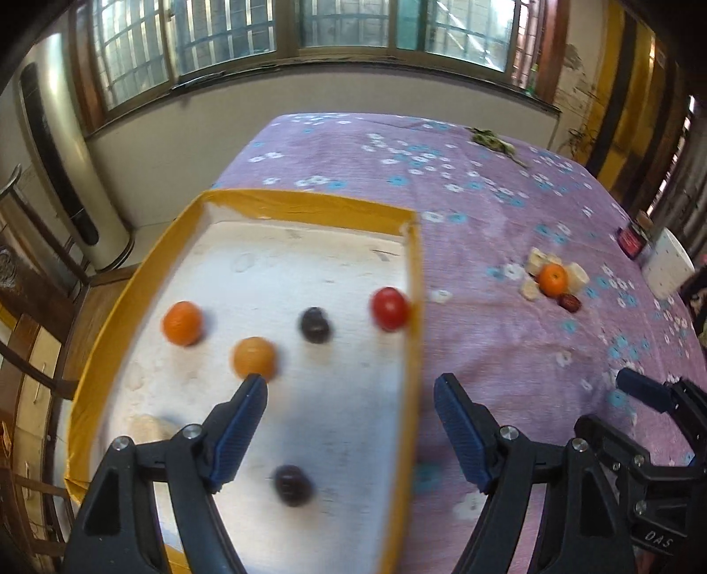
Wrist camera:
Need depth of the spot at (475, 337) from the camera. (Unit: mm) Answer: 207 mm
What's the depth to the yellow-rimmed tray @ (411, 353), in mm? Answer: 171 mm
Estimate depth: the spot at (376, 435). (Unit: mm) Answer: 164 mm
Depth check: which is nearer the camera, the spot at (188, 337) or the spot at (545, 141)? Answer: the spot at (188, 337)
How far is the red tomato @ (389, 308) from where the picture was taken, in mm? Answer: 195 mm
